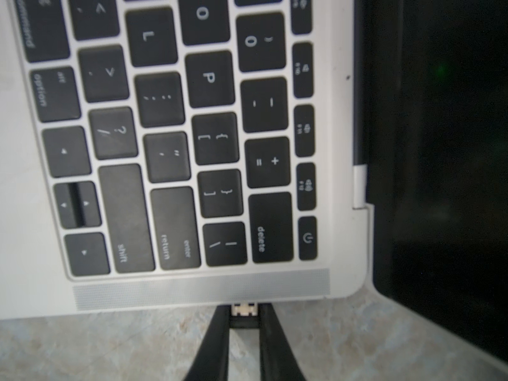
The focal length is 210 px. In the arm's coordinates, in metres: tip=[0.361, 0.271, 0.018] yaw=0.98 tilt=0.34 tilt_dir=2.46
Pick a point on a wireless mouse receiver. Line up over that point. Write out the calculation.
Wireless mouse receiver: pixel (244, 323)
Where the gripper would land: (248, 312)
Gap right in the image ≈ -0.002 m
Gap up in the image ≈ -0.004 m
Image right, in the arm's axes = (cos(yaw), sin(yaw)) = (cos(0.98), sin(0.98)) = (0.557, 0.830)
Image up, in the arm's axes = (-sin(yaw), cos(yaw)) = (-0.830, 0.557)
Move = gap right × image right + gap up × image up = -0.002 × (0.557, 0.830) + (-0.004) × (-0.830, 0.557) = (0.002, -0.004) m
Goal = tip + move = (0.361, 0.271) + (0.002, -0.004) = (0.363, 0.267) m
Distance to move = √(0.002² + (-0.004)²) = 0.004 m
Already lined up (within 0.02 m)? 0.004 < 0.02, so yes
